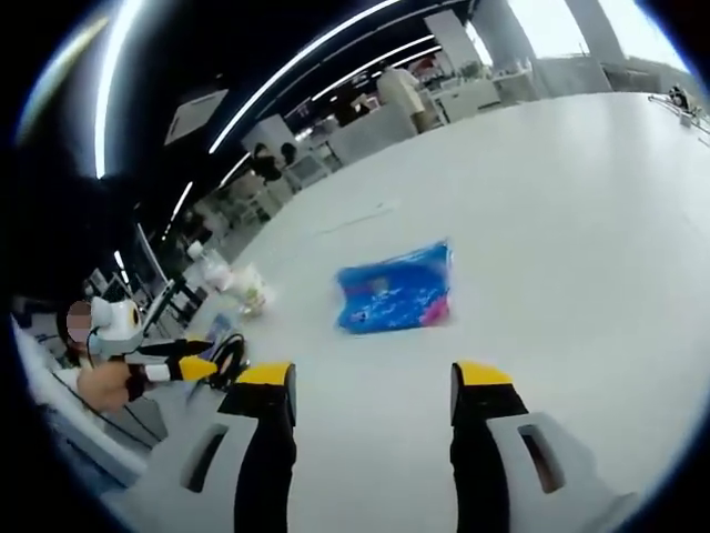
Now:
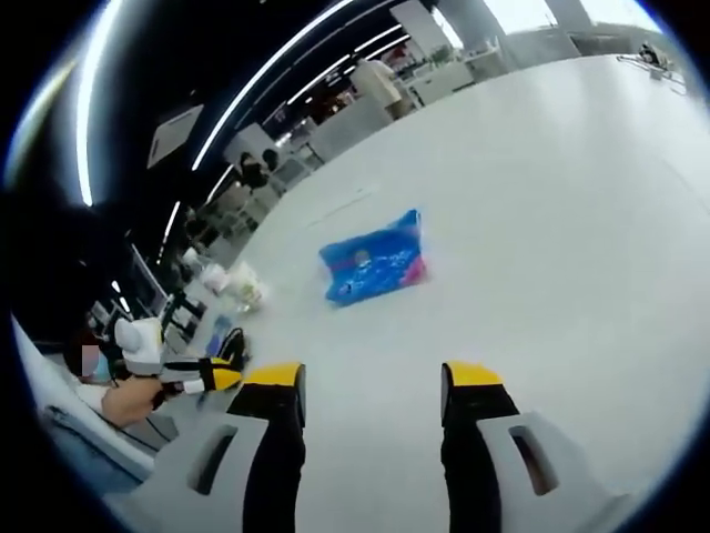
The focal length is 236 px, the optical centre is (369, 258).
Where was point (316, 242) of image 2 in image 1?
[329, 256]
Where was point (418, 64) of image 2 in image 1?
[446, 77]
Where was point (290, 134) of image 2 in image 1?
[310, 130]
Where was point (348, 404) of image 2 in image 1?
[353, 439]
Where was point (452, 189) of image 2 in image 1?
[480, 223]
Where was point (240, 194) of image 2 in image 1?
[253, 183]
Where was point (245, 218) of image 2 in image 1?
[256, 207]
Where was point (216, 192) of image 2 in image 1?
[230, 178]
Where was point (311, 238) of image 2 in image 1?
[323, 248]
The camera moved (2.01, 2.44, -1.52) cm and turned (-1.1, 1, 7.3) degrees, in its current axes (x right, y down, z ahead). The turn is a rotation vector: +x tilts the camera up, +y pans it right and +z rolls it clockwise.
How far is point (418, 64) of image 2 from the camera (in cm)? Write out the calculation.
Match in image 1: (446, 77)
Lens distortion: too large to triangulate
Estimated depth ≈ 378.1 cm
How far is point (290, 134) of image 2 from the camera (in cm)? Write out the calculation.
Match in image 1: (310, 130)
Lens distortion: too large to triangulate
Estimated depth ≈ 332.3 cm
